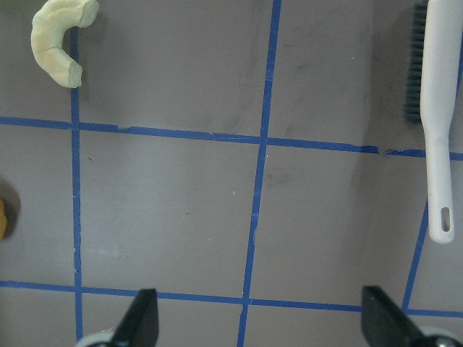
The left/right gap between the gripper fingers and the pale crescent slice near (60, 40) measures 216 millimetres left.
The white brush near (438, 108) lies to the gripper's right.
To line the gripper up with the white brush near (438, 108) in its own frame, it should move 218 millimetres right and 109 millimetres up.
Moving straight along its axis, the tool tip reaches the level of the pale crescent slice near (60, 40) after 250 millimetres.
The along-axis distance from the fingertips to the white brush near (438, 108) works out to 233 millimetres.
